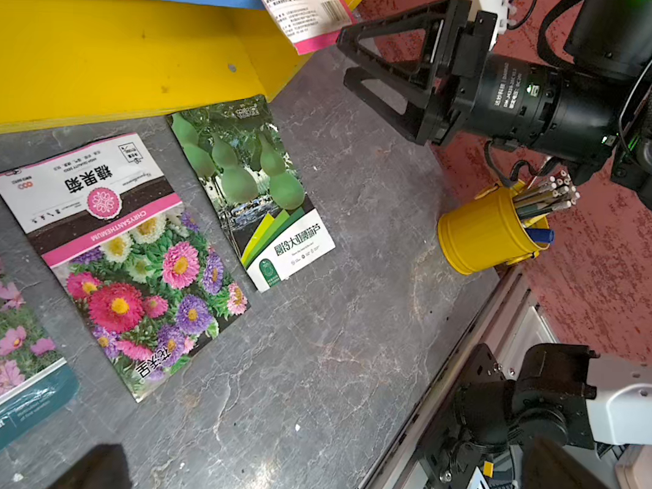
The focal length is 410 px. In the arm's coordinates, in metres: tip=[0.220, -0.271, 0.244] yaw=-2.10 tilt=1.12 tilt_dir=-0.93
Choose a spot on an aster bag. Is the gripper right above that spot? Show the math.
Aster bag: at (138, 267)
Going straight down, the gripper lands at: (89, 468)
Offset right in the picture ≈ 0.003 m
Offset up in the picture ≈ 0.127 m
Picture right, in the arm's axes = (cos(yaw), sin(yaw)) = (cos(-2.10), sin(-2.10)) = (-0.505, -0.863)
Picture up, in the arm's axes = (-sin(yaw), cos(yaw)) = (0.863, -0.505)
Move = offset right × picture right + offset up × picture up = 0.003 × (-0.505, -0.863) + 0.127 × (0.863, -0.505) = (0.108, -0.067) m
Target = tip + move = (0.220, -0.271) + (0.108, -0.067) = (0.328, -0.338) m
Length of the move = √(0.108² + (-0.067)²) = 0.127 m
Lined up (within 0.02 m)? 0.127 ≥ 0.02, so no
